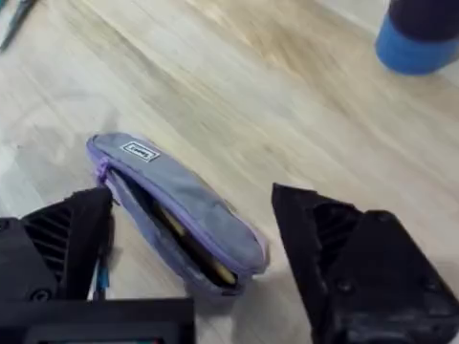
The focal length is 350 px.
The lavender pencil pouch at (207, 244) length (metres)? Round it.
About 0.21m

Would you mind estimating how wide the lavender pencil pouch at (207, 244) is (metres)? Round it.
About 0.08m

